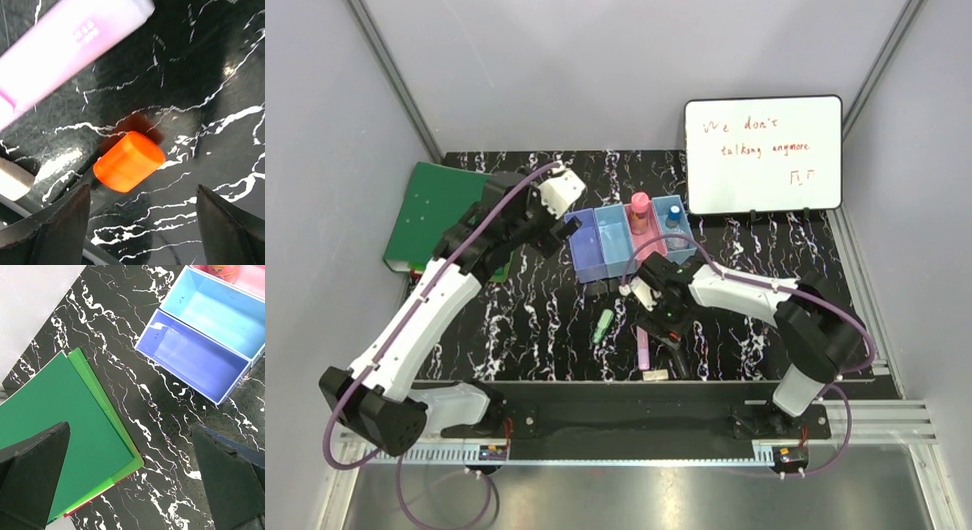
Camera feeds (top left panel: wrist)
The orange cap located at (x=128, y=162) sideways from the fingers: how far in mm? Tell me briefly.

6 millimeters left.

Along the approach axis only, how far from the fingertips to the pink highlighter located at (x=47, y=57) in mm? Tell me briefly.

About 17 millimeters.

In which lateral direction, left or right, does the pink highlighter located at (x=47, y=57) sit relative to the gripper? Answer in a sentence.

That's left.

